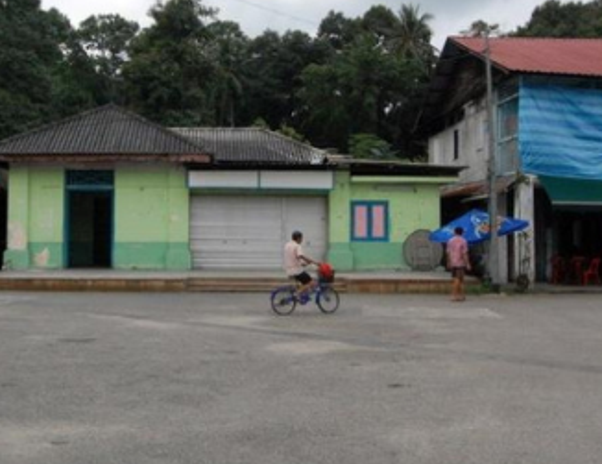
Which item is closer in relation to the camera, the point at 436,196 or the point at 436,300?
the point at 436,300

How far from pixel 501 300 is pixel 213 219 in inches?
310

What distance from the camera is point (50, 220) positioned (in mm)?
20567

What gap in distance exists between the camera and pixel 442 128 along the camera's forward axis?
28532 mm

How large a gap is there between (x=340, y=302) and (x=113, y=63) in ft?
102

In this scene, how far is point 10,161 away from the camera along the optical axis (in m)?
20.3

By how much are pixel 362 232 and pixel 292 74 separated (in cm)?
2377

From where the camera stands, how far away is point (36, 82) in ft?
120

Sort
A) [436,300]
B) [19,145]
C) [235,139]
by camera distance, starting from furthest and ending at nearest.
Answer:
[235,139], [19,145], [436,300]

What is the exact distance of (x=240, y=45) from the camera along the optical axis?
44.2 metres

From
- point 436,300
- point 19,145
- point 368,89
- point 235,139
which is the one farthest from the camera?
point 368,89

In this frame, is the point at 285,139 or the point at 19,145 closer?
the point at 19,145

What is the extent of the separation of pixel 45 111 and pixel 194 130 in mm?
14794

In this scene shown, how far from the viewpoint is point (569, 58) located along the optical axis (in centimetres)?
2207

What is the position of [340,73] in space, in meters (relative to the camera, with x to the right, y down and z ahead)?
(1.90, -7.59, 38.57)

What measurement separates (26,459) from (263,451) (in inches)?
60.2

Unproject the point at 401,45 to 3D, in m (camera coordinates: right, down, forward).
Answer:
(5.48, -10.17, 44.11)

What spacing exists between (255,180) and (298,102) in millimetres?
23688

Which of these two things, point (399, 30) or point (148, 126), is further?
point (399, 30)

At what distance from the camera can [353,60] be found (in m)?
38.6

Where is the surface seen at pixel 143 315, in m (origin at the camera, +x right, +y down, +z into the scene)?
(-2.61, 1.38, 13.31)

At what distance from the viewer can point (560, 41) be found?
80.8 feet

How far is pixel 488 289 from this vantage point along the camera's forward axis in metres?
19.2
